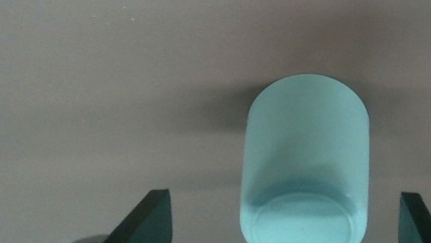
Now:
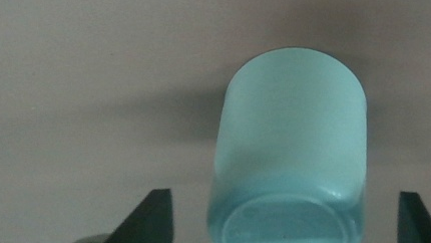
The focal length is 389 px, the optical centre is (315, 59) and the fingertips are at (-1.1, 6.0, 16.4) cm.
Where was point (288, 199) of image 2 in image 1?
[306, 198]
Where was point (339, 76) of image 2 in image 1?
[347, 100]
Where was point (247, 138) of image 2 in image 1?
[270, 149]
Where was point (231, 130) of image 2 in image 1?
[256, 143]
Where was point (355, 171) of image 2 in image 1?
[360, 177]
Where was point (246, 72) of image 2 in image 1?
[268, 95]
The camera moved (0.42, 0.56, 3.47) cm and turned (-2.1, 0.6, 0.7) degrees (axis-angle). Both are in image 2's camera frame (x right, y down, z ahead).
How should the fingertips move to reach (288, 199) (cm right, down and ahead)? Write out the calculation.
In image 1: (306, 198)
Lens distortion: small
Without the rotation = (306, 198) rotated by (2.1, -0.6, -0.7) degrees = (304, 182)
Disparity in y = 182 - 199 = -17 px
Pixels from centre = 182 - 59 = 123 px
Depth = (focal length * move down - pixels from centre * move ahead) / disparity = (389 * 0.56 - 123 * 3.47) / (-17) = (217.84 - 426.81) / (-17) = -208.97 / (-17) = 12.3 cm
Right of the camera = (x - centre x) * depth / focal length = (288 - 315) * 12.3 / 389 = -0.9 cm
Down from the camera = (y - centre y) * depth / focal length = (199 - 59) * 12.3 / 389 = 4.4 cm
Offset = (right, down, depth) - fingertips = (-0.9, 4.4, 12.3) - (-1.1, 6.0, 16.4) = (0.2, -1.6, -4.1) cm
Would closing now pinch that exact spot? no
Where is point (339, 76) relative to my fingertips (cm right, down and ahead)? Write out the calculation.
In image 1: (347, 100)
Lens distortion: small
Without the rotation = (347, 100) rotated by (2.1, -0.6, -0.7) degrees = (343, 85)
Disparity in y = 85 - 76 = 9 px, too small to triangulate
Depth by eye: about 18.9 cm
Right of the camera = (x - centre x) * depth / focal length = (339 - 315) * 18.9 / 389 = 1.2 cm
Down from the camera = (y - centre y) * depth / focal length = (76 - 59) * 18.9 / 389 = 0.8 cm
Offset = (right, down, depth) - fingertips = (1.2, 0.8, 18.9) - (-1.1, 6.0, 16.4) = (2.3, -5.2, 2.5) cm
Would closing now pinch that exact spot? no
